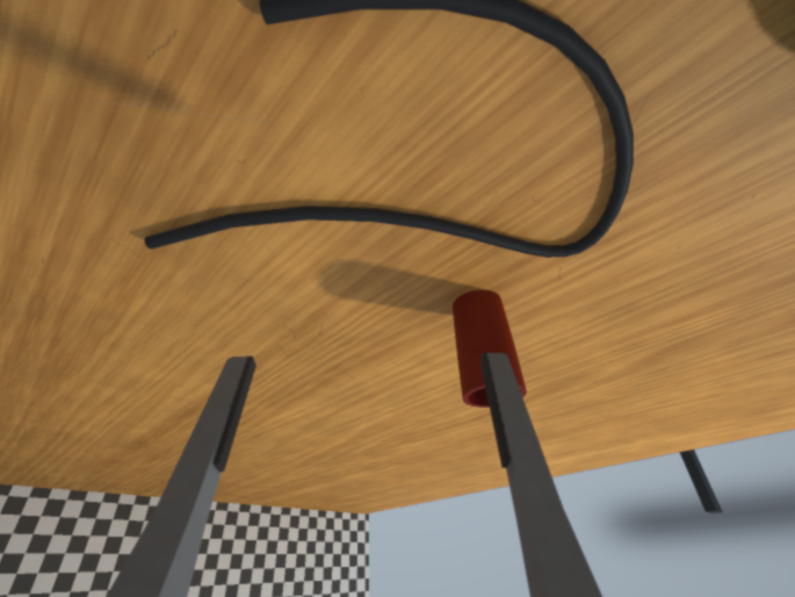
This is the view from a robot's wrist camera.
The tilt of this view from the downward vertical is 54 degrees.
